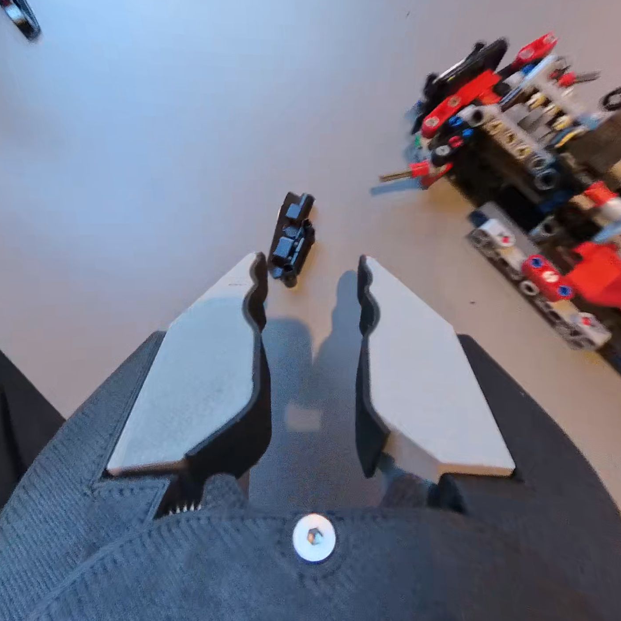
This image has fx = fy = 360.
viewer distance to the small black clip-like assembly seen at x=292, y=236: 17 cm.
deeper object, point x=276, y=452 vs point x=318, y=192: Point x=318, y=192.
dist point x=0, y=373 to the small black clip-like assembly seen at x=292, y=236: 24 cm.
